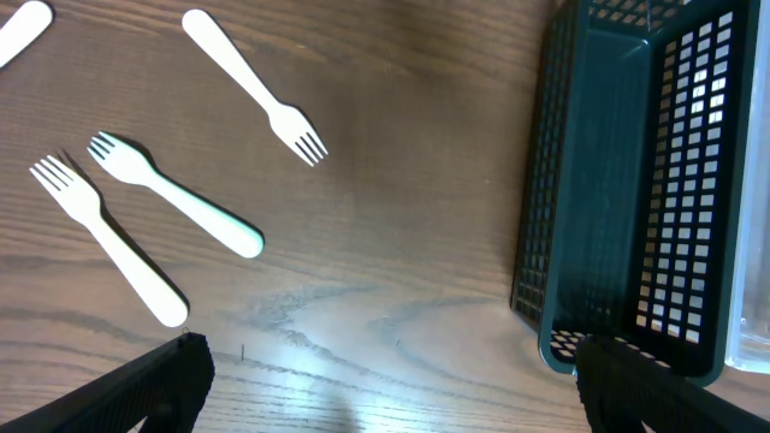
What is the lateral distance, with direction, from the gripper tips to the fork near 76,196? The off-center distance of the fork near 76,196 from the gripper centerline is 0.245 metres left.
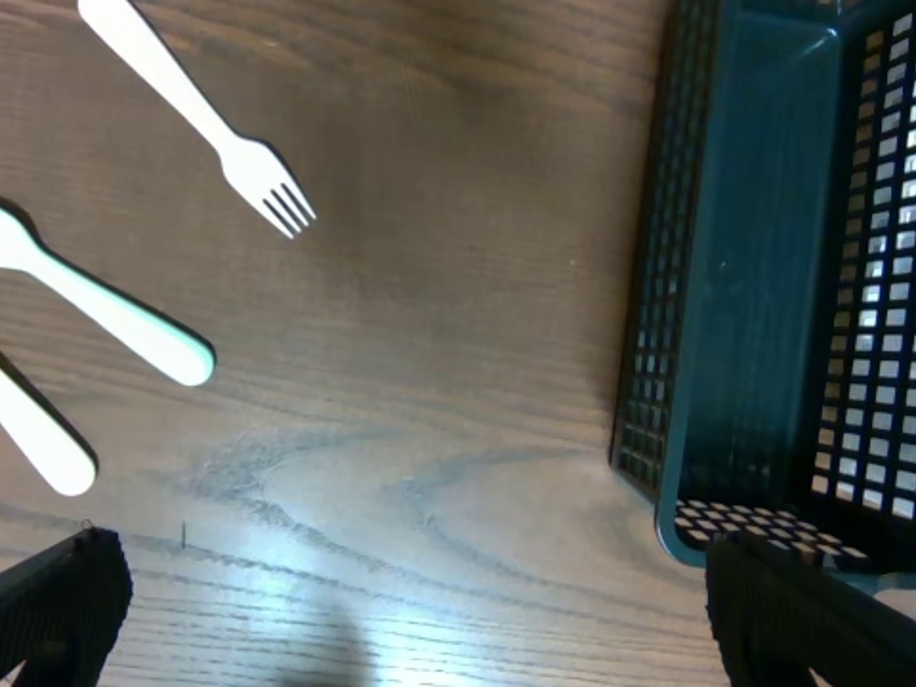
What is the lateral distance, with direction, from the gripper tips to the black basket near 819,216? The off-center distance of the black basket near 819,216 from the gripper centerline is 0.227 metres right.
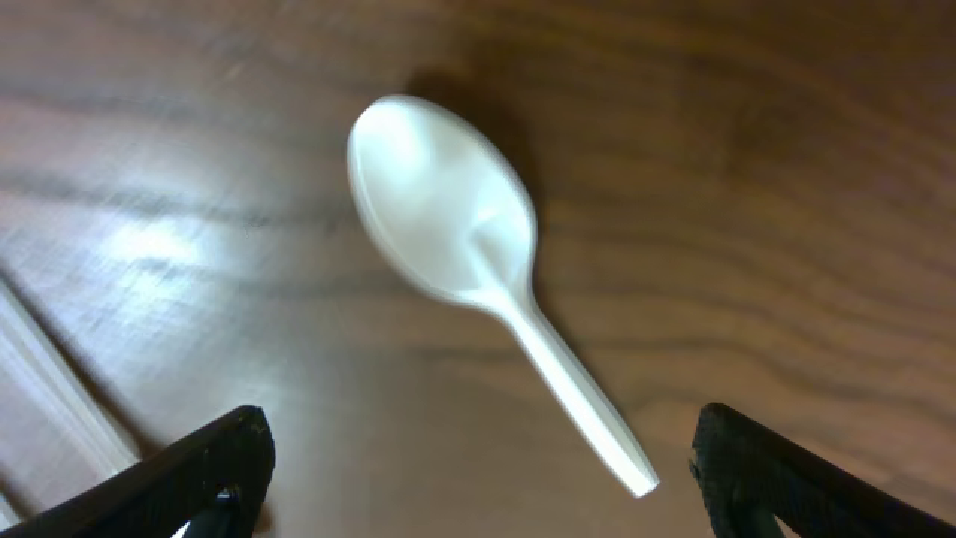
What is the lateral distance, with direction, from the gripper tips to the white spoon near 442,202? The off-center distance of the white spoon near 442,202 from the gripper centerline is 0.008 metres left.
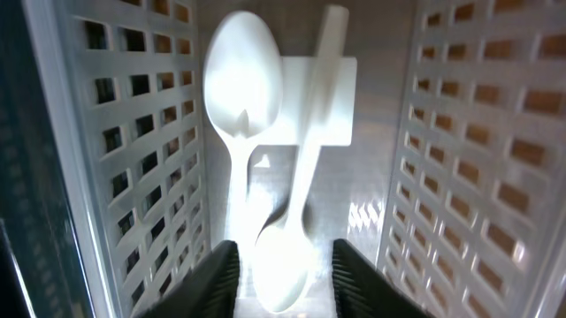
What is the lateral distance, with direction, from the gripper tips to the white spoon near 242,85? The off-center distance of the white spoon near 242,85 from the gripper centerline is 0.018 metres left.
